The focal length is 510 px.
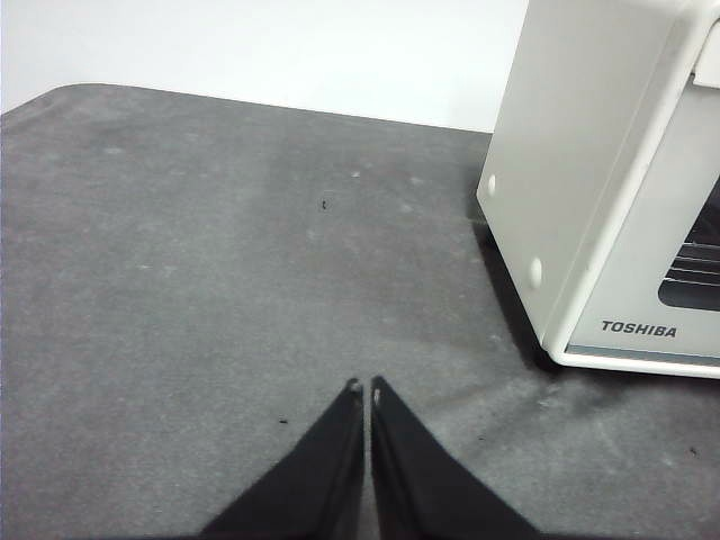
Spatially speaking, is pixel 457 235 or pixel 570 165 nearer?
pixel 570 165

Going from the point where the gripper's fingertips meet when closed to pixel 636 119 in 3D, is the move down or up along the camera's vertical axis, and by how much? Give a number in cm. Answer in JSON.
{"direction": "up", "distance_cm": 9.3}

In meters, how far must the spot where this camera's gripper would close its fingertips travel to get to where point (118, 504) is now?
0.147

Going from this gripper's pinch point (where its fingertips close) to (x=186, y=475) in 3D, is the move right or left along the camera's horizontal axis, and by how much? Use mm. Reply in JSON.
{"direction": "left", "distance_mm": 80}

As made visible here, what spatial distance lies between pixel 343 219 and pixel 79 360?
22.7 centimetres

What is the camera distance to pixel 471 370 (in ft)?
0.979

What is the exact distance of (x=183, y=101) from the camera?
62.6cm

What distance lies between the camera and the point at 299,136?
0.581 m

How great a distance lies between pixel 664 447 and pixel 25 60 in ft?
2.484

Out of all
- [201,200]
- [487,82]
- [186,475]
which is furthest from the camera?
[487,82]

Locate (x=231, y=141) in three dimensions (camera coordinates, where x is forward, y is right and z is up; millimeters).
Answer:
(541, -145, 137)

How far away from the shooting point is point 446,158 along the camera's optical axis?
1.925ft

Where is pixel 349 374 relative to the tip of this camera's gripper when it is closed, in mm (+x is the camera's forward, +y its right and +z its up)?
(160, -12, -28)

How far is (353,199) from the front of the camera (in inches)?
18.32

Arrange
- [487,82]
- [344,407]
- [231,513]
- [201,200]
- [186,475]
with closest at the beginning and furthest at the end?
[231,513] → [344,407] → [186,475] → [201,200] → [487,82]

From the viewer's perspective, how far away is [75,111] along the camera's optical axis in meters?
0.551

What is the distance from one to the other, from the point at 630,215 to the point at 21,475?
0.282 meters

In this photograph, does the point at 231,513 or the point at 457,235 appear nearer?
the point at 231,513

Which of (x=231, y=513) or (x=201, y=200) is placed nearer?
(x=231, y=513)

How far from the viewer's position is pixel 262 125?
594mm

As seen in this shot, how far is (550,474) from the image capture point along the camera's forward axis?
0.247 m

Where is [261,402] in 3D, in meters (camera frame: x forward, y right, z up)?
(0.259, -0.054, -0.067)

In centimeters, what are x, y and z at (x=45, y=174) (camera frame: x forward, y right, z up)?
(42.5, -26.7, 7.9)

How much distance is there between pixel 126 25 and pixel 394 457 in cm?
67.7

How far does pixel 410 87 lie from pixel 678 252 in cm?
47.5

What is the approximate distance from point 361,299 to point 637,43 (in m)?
0.207

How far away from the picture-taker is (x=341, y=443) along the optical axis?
0.088 metres
